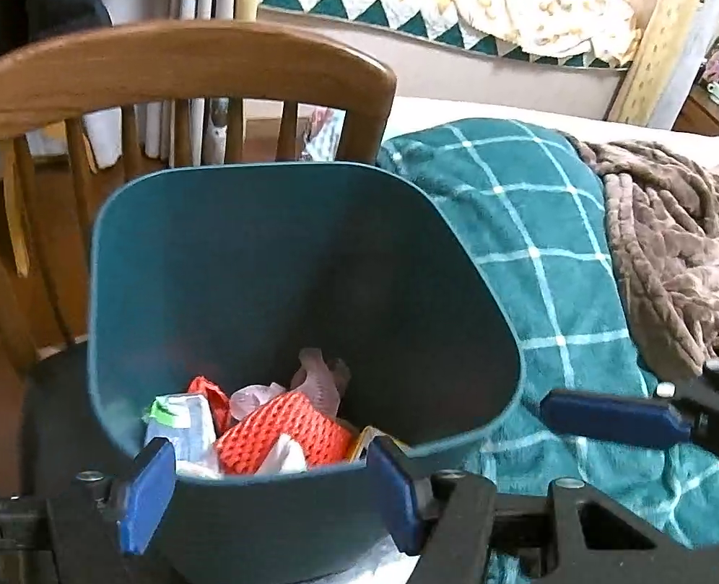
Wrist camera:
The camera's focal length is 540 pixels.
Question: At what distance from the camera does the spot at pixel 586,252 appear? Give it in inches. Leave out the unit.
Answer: 24.2

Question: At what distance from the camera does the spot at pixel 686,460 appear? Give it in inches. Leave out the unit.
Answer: 19.8

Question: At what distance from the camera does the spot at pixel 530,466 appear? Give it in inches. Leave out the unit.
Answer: 19.6

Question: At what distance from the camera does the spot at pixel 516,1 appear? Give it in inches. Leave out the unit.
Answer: 62.3

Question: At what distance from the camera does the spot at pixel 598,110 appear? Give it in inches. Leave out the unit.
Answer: 83.5

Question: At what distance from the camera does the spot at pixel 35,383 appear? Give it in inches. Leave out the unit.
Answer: 21.3

